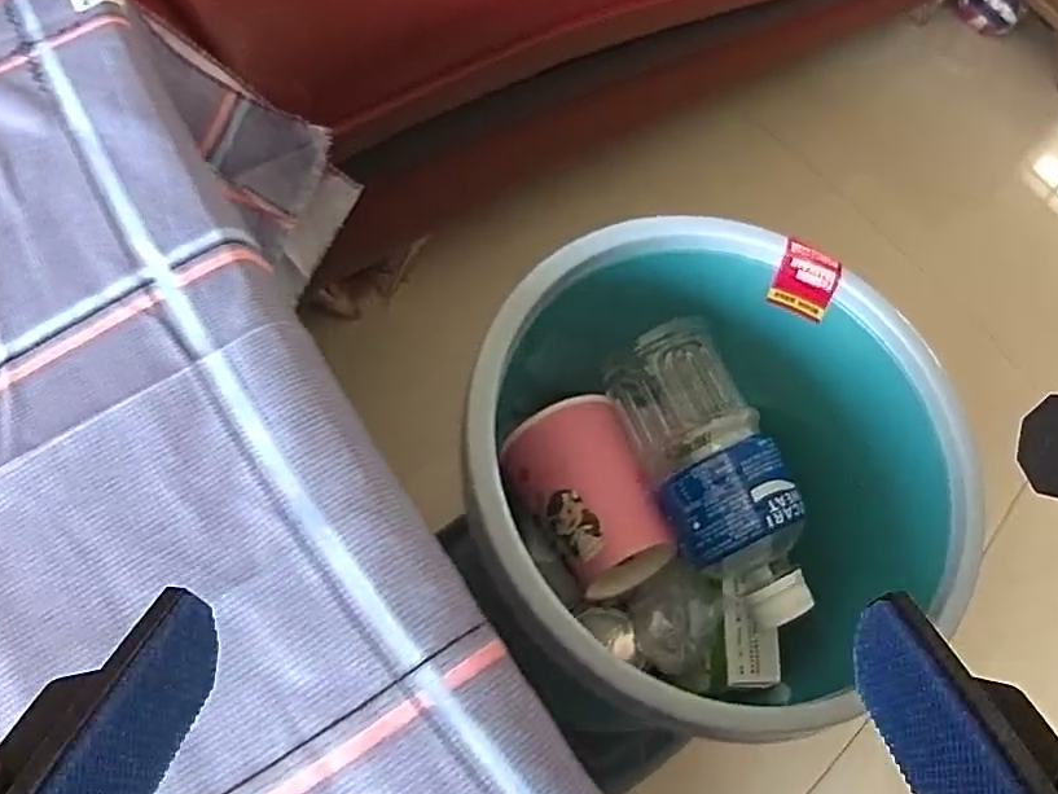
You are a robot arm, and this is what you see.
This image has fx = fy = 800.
When carrying the teal round bin at pixel x=865, y=420 past obstacles, does the arm need more clearance than with the pink cup?

yes

In the sentence 'the teal round bin at pixel x=865, y=420 is ___ than the pink cup', which word makes the sentence false, smaller or bigger?

smaller

